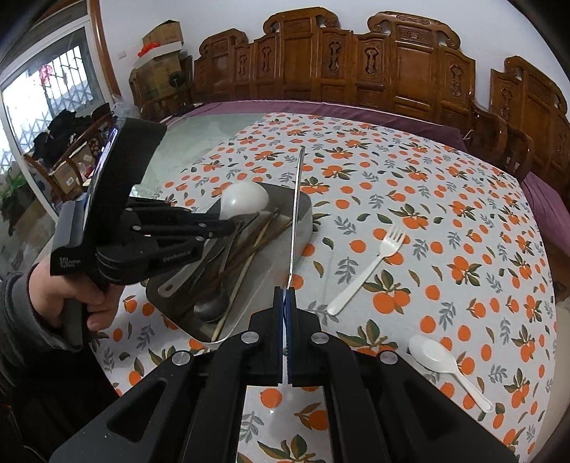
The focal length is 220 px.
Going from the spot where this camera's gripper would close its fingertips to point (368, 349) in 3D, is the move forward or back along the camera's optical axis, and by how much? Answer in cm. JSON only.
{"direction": "forward", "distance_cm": 6.1}

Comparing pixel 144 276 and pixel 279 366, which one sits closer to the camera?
pixel 279 366

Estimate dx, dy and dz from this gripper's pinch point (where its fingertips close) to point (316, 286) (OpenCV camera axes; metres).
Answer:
(0.036, 0.016, 0.117)

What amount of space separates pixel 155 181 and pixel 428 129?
112.6cm

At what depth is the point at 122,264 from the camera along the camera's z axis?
106 millimetres

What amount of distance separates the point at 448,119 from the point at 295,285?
121.4cm

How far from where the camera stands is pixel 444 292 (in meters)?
0.211

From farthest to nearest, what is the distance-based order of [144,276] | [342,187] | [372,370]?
1. [342,187]
2. [144,276]
3. [372,370]

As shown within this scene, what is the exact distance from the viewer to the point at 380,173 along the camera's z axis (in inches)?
14.77

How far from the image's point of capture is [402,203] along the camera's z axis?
12.52 inches

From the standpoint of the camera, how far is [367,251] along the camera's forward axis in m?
0.267

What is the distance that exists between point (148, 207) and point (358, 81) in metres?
1.280

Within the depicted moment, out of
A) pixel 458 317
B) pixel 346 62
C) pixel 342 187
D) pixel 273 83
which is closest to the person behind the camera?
pixel 458 317

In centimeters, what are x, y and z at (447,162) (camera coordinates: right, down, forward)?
(39.6, -18.9, 39.6)

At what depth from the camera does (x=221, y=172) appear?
43.8 cm

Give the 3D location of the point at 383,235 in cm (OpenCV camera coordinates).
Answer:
(13.8, -0.6, 28.1)

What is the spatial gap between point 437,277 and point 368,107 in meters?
1.143

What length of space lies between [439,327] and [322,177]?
0.309 meters

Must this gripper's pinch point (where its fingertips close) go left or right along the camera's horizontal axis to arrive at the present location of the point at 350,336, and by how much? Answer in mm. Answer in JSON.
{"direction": "right", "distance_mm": 67}

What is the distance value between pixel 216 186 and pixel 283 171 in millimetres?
134

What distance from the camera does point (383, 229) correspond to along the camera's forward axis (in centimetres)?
28.8

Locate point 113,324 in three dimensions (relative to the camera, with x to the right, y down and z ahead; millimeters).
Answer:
(-249, 123, 231)

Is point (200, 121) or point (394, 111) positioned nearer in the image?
point (200, 121)

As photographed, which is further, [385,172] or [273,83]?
[273,83]

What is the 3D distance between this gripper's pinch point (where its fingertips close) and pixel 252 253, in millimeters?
159

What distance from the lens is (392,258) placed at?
0.256 metres

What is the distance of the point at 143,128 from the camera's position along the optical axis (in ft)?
0.310
